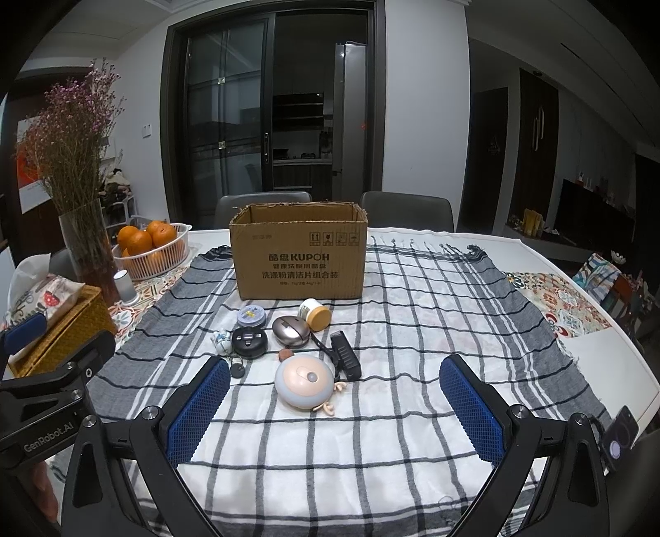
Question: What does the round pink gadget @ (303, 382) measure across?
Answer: 7.3 cm.

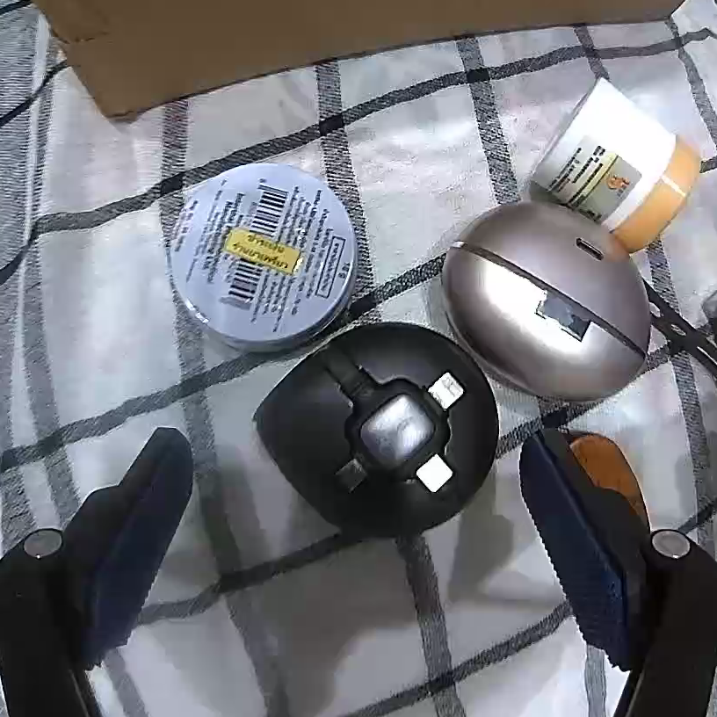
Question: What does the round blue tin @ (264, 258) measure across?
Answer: 4.8 cm.

